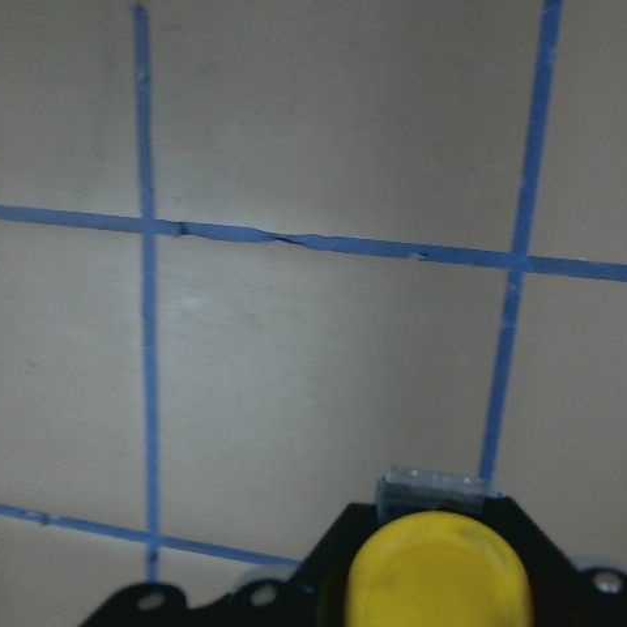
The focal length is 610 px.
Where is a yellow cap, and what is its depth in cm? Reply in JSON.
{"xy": [436, 568], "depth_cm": 12.1}
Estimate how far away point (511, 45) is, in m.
0.33
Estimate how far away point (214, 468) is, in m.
0.44
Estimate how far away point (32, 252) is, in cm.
41.7
